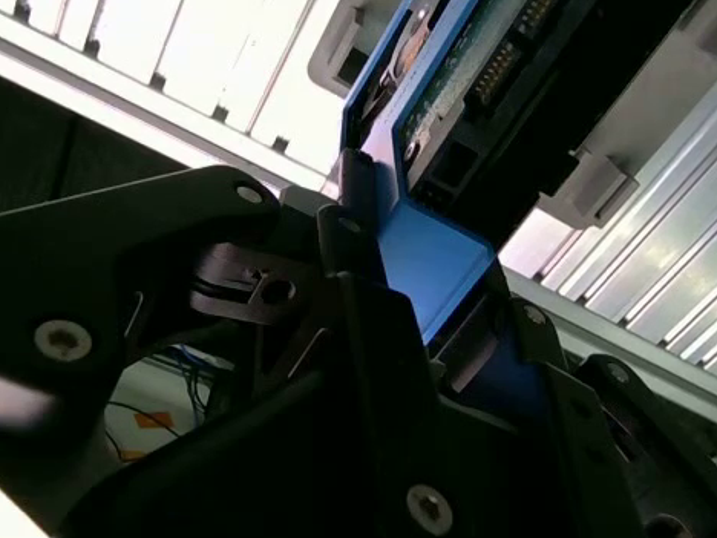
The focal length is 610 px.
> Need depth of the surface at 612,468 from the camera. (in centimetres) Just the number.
8.6
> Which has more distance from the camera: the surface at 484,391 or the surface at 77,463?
surface at 484,391
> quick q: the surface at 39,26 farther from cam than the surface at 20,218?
yes
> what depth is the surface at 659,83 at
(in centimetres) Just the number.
34.4
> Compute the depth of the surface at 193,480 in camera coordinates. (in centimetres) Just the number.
6.4
